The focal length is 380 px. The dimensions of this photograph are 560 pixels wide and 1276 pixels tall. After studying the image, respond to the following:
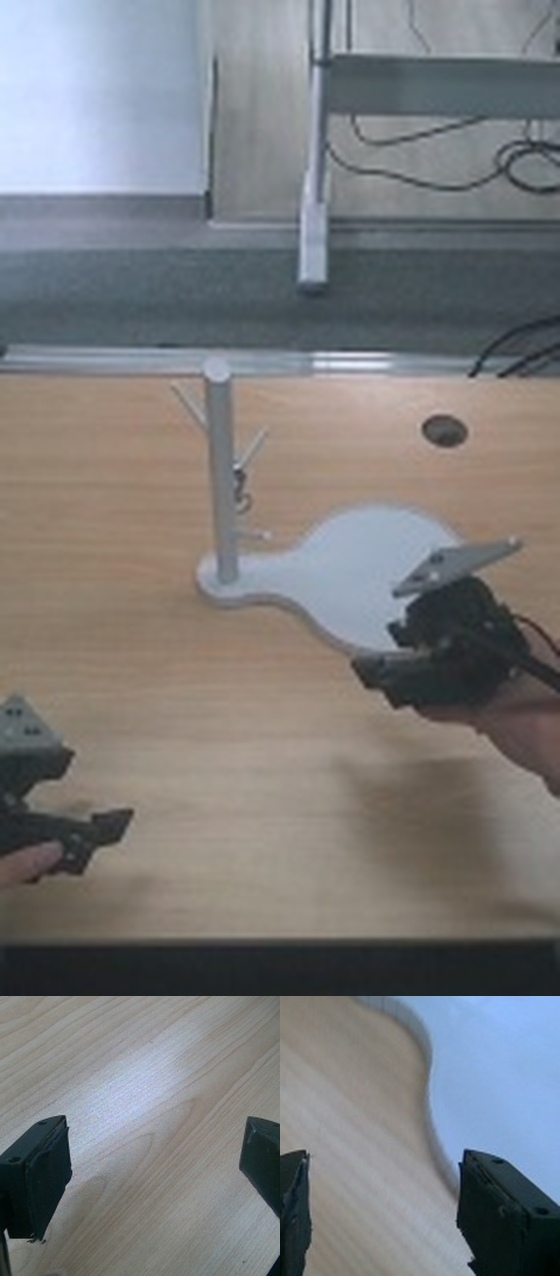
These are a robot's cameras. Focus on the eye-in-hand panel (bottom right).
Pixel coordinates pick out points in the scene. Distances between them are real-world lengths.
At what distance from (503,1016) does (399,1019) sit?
6.1 cm

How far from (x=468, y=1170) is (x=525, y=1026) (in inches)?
6.56

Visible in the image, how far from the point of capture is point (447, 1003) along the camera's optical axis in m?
0.241

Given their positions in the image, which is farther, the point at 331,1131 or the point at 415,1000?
the point at 415,1000

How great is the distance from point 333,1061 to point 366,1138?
0.183ft

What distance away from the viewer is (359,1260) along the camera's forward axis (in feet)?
0.582

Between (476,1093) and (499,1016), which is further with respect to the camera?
(499,1016)

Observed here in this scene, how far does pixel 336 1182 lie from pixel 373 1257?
4.3 cm

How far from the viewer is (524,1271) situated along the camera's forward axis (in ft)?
0.247

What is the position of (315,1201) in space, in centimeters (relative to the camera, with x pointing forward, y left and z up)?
(18.8, 5.3, -3.4)

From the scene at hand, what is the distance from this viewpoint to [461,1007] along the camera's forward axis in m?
0.241

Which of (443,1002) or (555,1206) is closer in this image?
(555,1206)

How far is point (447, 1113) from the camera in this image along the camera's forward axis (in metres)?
0.204

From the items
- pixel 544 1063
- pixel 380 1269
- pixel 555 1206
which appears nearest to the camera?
pixel 555 1206

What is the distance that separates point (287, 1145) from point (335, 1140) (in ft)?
0.086

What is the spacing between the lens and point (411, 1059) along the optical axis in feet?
0.766

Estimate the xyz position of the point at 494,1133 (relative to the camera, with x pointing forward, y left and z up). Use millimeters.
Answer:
(202, -36, 1)

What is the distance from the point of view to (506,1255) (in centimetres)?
7.9

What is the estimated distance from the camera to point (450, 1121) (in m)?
0.202

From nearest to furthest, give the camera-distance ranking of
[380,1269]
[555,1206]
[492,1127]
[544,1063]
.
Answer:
[555,1206]
[380,1269]
[492,1127]
[544,1063]

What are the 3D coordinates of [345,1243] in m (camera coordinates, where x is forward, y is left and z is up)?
(0.180, 0.036, -0.053)

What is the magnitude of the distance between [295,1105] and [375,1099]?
0.046 meters

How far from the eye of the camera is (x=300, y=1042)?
231mm
